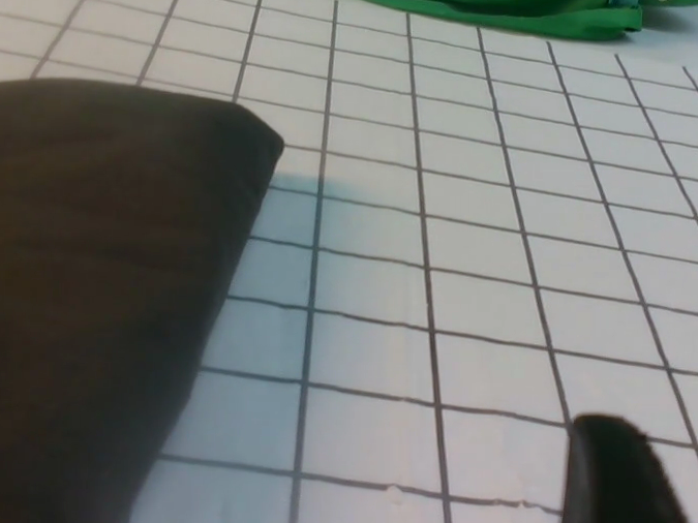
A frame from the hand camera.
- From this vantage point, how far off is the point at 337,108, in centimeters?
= 50.0
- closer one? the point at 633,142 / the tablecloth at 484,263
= tablecloth at 484,263
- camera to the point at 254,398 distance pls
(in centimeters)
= 31.7
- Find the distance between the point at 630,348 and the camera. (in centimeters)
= 37.5
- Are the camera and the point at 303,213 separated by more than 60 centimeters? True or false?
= false
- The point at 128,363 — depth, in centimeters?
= 26.4
